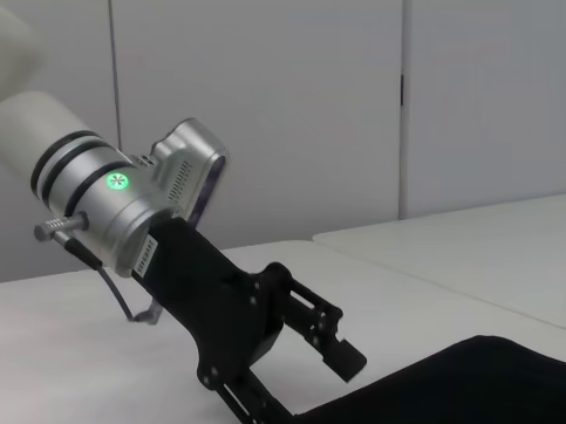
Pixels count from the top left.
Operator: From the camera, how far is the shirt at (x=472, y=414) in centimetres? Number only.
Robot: 45.3
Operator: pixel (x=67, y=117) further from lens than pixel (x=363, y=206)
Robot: no
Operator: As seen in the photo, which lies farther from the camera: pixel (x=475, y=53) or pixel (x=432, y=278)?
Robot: pixel (x=475, y=53)
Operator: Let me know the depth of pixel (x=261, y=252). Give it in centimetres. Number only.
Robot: 88.8
